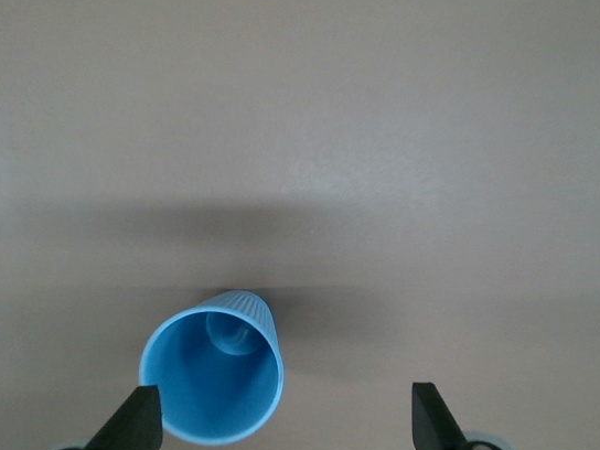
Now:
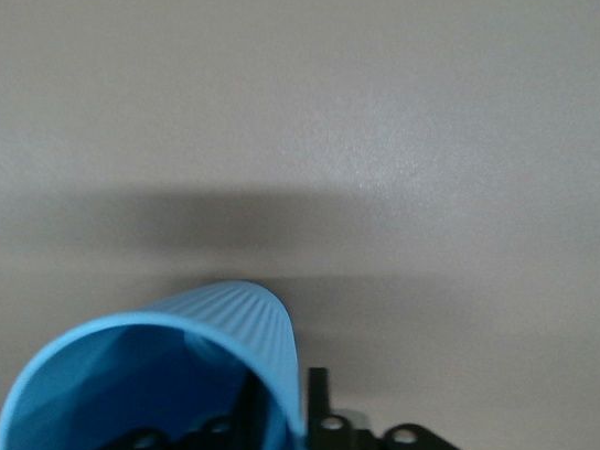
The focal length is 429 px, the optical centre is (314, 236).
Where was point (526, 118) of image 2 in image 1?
[407, 189]
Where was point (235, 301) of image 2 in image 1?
[241, 297]
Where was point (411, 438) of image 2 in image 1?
on the gripper
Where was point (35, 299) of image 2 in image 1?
[119, 299]
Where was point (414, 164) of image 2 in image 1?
[343, 216]
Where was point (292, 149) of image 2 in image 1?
[272, 208]
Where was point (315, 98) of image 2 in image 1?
[285, 179]
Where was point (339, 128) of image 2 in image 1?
[298, 196]
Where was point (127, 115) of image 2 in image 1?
[174, 190]
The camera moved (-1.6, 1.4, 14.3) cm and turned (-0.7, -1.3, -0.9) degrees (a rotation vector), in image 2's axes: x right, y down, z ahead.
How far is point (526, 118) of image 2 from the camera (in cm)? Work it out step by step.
Match in image 1: (407, 189)
Lens distortion: small
With the camera's turn undone = (407, 189) rotated by (0.7, 1.3, 0.9) degrees = (418, 185)
Parallax in x = 418 - 526 = -108 px
Pixels from centre = 418 - 314 = 104 px
Depth = (focal length · move right - pixels from centre · move ahead) / parallax = (429 · (-1.6) - 104 · 14.3) / (-108) = (-686.4 - 1487.2) / (-108) = -2173.6 / (-108) = 20.1 cm
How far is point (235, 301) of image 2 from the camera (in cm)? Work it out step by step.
Match in image 1: (241, 297)
Lens distortion: small
With the camera's turn undone = (241, 297) rotated by (0.7, 1.3, 0.9) degrees = (250, 290)
Parallax in x = 250 - 235 = 15 px
Pixels from centre = 250 - 314 = -64 px
Depth = (focal length · move right - pixels from centre · move ahead) / parallax = (429 · (-1.6) - (-64) · 14.3) / 15 = (-686.4 - (-915.2)) / 15 = 228.8 / 15 = 15.3 cm
